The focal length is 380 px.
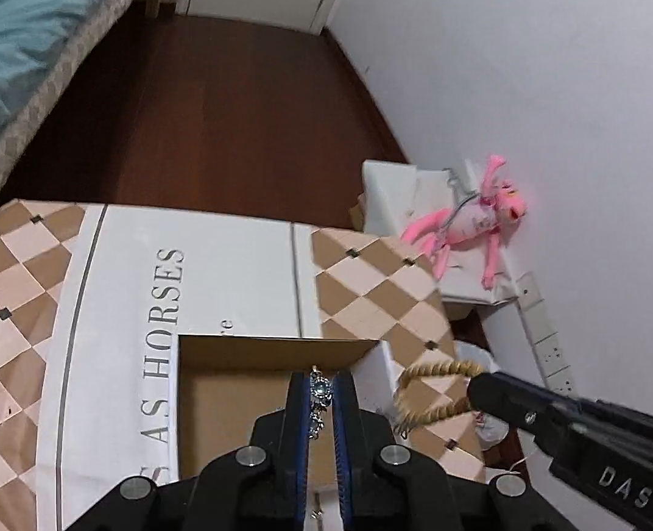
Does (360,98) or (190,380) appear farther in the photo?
(360,98)

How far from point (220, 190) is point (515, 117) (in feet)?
2.868

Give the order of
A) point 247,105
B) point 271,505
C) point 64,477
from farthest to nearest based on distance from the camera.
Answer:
point 247,105, point 64,477, point 271,505

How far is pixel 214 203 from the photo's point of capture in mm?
1033

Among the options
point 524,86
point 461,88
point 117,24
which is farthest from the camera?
point 117,24

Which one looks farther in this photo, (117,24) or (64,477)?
(117,24)

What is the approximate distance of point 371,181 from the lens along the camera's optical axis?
3.286 ft

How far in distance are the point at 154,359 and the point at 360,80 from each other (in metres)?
1.762

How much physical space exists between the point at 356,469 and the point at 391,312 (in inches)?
14.63

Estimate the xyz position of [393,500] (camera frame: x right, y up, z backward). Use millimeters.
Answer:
(14, -47, -64)

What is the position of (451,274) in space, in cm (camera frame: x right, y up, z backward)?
(31.2, -2.1, -90.1)

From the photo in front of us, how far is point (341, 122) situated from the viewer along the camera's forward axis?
1.533 meters

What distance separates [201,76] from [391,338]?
1.466 meters

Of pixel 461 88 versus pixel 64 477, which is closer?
pixel 64 477

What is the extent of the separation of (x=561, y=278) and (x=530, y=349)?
0.660ft

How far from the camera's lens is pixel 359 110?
1.661 m

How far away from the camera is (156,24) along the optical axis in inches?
63.46

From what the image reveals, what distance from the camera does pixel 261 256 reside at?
415 mm

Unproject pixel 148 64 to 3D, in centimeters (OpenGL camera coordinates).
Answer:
(-77.3, 89.8, -134.2)

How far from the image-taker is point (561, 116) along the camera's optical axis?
0.738m

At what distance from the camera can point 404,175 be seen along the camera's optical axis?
103.0cm

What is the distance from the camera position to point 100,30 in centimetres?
69.0

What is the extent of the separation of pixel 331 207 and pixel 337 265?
2.533 feet
